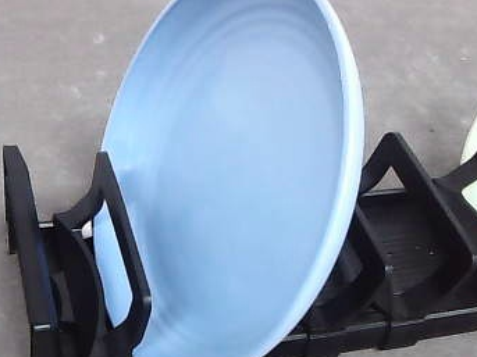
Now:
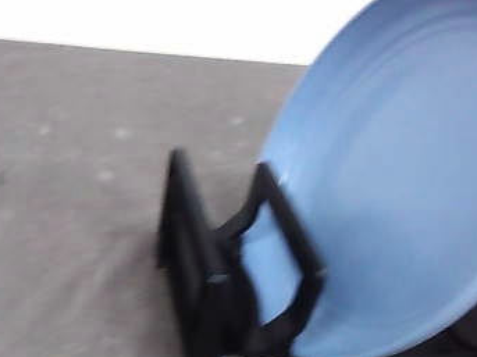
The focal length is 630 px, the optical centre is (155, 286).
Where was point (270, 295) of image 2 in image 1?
[116, 294]
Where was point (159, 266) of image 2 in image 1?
[10, 252]
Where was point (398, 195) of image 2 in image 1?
[226, 199]
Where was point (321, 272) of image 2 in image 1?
[148, 299]
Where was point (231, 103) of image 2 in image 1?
[93, 13]
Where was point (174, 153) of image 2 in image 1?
[3, 153]
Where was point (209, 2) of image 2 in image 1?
out of view
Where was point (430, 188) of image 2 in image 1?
[251, 201]
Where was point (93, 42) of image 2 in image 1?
out of view
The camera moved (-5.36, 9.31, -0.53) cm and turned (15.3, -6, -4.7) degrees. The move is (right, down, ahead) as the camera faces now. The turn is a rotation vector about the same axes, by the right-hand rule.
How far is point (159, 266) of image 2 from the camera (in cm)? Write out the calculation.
Same point in image 1: (10, 252)
Lens distortion: small
Corrected for the turn = (10, 252) rotated by (-15.3, 6, 4.7) degrees = (73, 412)
Shift in y = 412 − 266 = 146 px
Pixels from centre = 412 − 286 = 126 px
Depth = (focal length × move down − pixels from centre × move ahead) / shift = (630 × 9.31 − 126 × (-0.53)) / 146 = (5865.3 − (-66.78)) / 146 = 5932.08 / 146 = 40.6 cm
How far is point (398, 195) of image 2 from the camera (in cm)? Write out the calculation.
Same point in image 1: (226, 199)
Lens distortion: small
Corrected for the turn = (226, 199) rotated by (-15.3, 6, 4.7) degrees = (294, 377)
Shift in y = 377 − 195 = 182 px
Pixels from centre = 377 − 286 = 91 px
Depth = (focal length × move down − pixels from centre × move ahead) / shift = (630 × 9.31 − 91 × (-0.53)) / 182 = (5865.3 − (-48.23)) / 182 = 5913.53 / 182 = 32.5 cm
